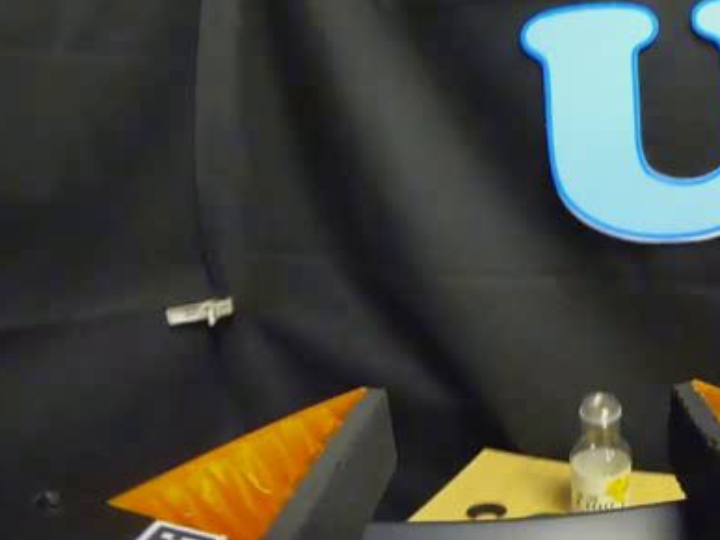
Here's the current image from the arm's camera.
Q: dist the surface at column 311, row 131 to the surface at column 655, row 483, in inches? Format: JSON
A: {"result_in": 27.4}
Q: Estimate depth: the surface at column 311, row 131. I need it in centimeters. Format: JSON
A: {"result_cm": 82.6}
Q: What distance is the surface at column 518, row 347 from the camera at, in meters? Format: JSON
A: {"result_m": 0.710}
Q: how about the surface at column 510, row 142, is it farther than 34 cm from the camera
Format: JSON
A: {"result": true}
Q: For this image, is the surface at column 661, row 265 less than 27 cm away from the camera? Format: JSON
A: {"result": false}
